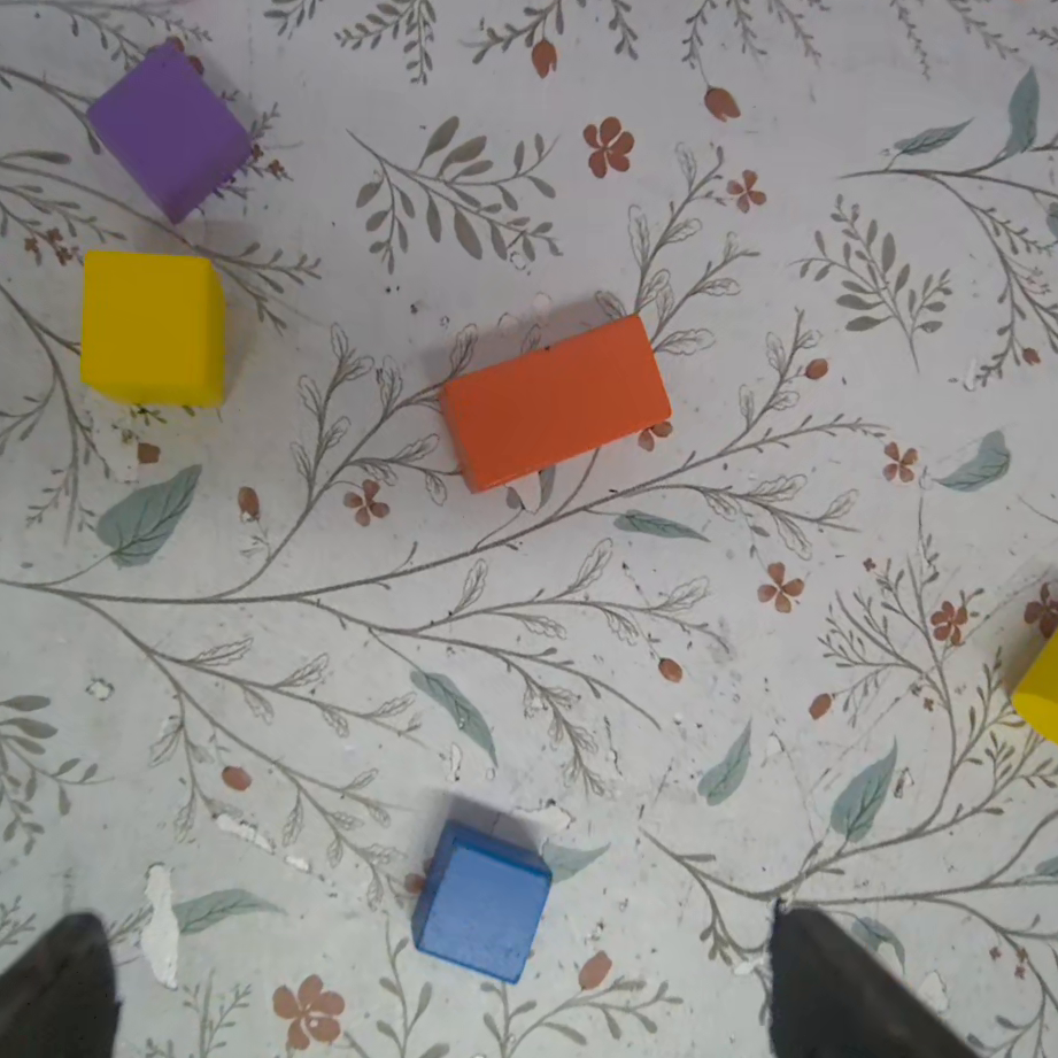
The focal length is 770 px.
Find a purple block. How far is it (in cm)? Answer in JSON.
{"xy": [165, 125], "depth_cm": 20.3}
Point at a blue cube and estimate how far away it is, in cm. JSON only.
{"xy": [480, 905], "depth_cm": 20.7}
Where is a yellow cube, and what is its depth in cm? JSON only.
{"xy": [151, 345], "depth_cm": 18.7}
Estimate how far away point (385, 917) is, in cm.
21.9
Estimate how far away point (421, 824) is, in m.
0.221
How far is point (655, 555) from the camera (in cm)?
23.3
